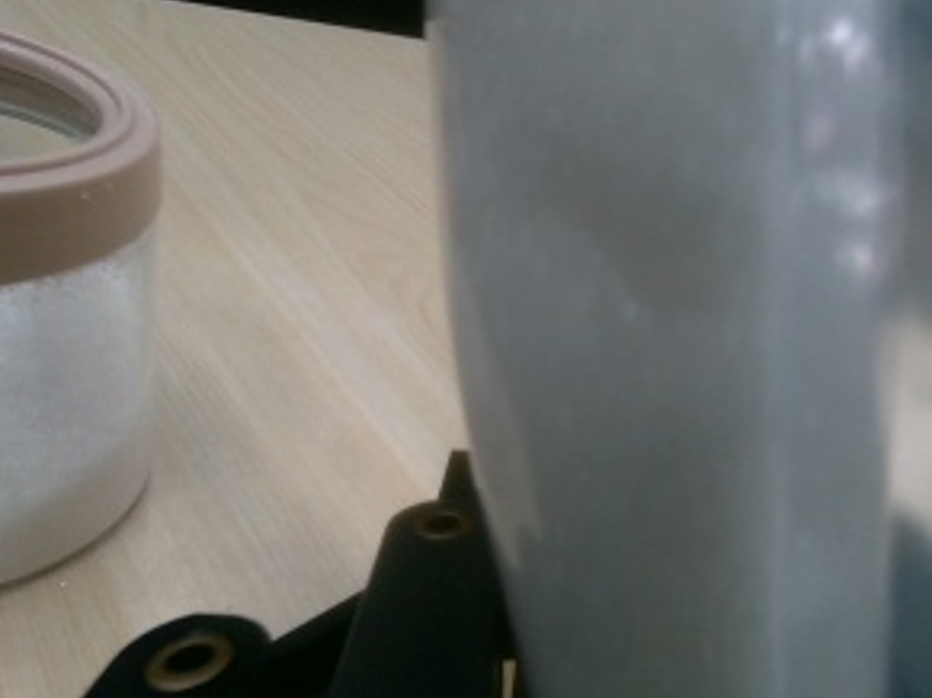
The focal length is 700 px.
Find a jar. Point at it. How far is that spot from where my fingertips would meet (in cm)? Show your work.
Where the fingertips would meet: pixel (604, 418), depth ≈ 11.2 cm
Jar: pixel (1, 318), depth ≈ 11.1 cm
Ahead = object depth − fingertip depth = 11.1 − 11.2 = -0.1 cm
Right of the fingertips ≈ -9.7 cm
Down from the fingertips ≈ -1.6 cm
Distance = √(ahead² + right² + down²) = √((-0.1)² + (-9.7)² + (-1.6)²) = 9.8 cm
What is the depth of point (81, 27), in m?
0.388
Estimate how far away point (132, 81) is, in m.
0.358
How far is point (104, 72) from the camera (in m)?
0.140
